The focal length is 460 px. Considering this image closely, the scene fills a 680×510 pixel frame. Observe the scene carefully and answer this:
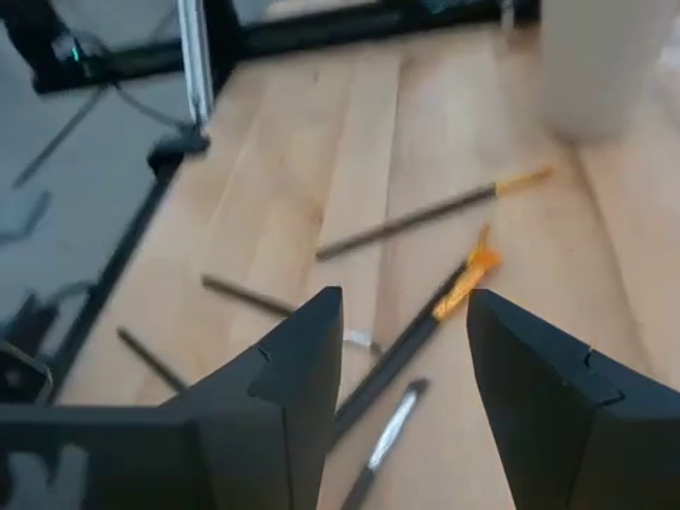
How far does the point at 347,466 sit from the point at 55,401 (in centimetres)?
18.8

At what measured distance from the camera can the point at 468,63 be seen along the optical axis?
43.1cm

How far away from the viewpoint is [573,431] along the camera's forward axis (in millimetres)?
61

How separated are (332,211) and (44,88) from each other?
0.496 m

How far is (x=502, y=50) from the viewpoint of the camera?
43.2 centimetres

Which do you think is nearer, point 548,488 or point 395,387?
point 548,488

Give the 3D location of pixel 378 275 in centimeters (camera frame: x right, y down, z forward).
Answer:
(2.5, 1.3, 28.8)

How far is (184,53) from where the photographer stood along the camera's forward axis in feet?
1.581

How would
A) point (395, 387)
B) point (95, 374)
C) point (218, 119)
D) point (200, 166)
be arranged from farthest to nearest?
point (218, 119) → point (200, 166) → point (95, 374) → point (395, 387)

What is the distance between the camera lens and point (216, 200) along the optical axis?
38.1 centimetres

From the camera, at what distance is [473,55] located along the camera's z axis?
17.19 inches

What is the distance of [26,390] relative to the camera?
10.62 inches

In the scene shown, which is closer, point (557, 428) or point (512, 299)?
point (557, 428)

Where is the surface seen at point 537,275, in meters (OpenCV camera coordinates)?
(0.115, 0.012, 0.259)

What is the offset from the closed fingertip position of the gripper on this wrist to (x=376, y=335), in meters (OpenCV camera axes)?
(0.003, 0.026, 0.152)

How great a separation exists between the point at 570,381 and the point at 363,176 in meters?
0.304

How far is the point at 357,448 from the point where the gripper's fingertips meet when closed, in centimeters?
13.6

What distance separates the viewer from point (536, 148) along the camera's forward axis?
0.330m

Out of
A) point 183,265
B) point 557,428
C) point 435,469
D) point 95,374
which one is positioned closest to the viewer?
point 557,428

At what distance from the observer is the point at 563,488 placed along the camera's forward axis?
6.4 centimetres

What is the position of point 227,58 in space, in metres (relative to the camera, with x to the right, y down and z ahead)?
(-0.127, -0.223, 0.531)

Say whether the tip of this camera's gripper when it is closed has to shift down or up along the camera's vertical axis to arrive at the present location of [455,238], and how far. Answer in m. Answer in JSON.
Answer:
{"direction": "up", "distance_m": 0.030}

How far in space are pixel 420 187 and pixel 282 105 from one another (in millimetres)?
198

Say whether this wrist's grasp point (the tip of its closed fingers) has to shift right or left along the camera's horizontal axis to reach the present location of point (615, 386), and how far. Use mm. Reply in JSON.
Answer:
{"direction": "right", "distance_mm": 21}

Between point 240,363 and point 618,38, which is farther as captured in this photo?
point 618,38

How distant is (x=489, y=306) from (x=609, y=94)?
0.882 ft

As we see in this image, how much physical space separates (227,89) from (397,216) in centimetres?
29.4
